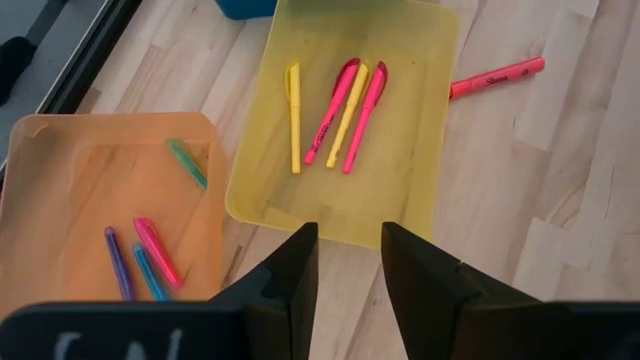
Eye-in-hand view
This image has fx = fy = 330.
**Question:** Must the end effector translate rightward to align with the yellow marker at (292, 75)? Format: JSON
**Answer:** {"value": false}

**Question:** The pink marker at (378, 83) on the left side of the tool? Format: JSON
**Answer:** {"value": false}

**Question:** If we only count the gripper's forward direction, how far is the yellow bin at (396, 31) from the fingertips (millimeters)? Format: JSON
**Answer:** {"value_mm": 339}

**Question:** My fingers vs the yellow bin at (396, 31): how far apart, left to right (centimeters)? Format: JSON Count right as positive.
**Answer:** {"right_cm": 7.9}

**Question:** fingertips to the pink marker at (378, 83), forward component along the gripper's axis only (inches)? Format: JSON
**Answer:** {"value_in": 11.5}

